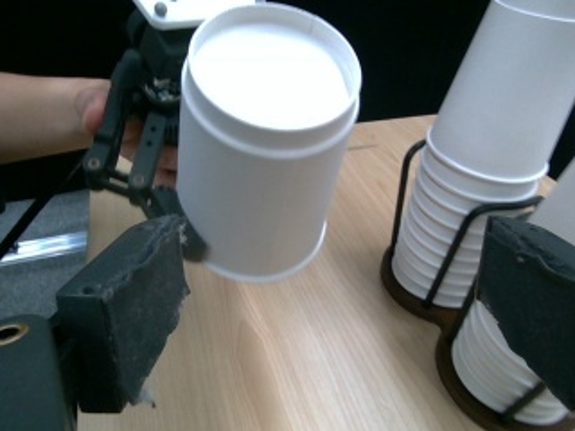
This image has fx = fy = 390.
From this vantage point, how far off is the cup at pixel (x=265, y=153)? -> Roughly 135 mm
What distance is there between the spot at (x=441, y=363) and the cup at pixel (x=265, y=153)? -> Roughly 250 mm
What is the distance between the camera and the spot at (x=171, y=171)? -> Roughly 269 mm
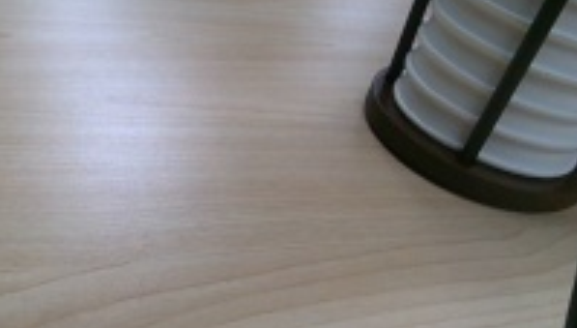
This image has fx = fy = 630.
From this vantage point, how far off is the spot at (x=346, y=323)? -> Roughly 197 mm
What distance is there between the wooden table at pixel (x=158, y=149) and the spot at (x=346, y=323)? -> Roughly 97 mm
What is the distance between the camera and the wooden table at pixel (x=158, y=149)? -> Roughly 239 mm
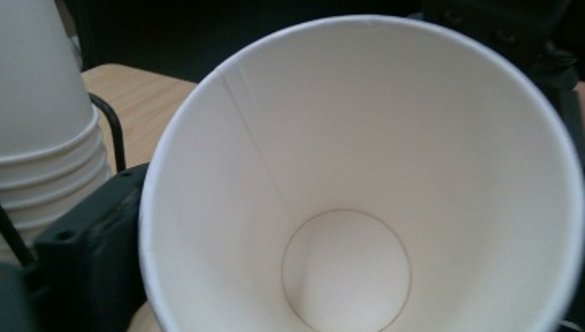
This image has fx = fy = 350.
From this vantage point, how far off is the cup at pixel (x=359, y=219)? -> Roughly 127 mm
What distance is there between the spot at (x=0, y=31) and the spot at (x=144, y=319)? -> Roughly 190 mm
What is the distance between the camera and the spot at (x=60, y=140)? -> Roughly 189 mm
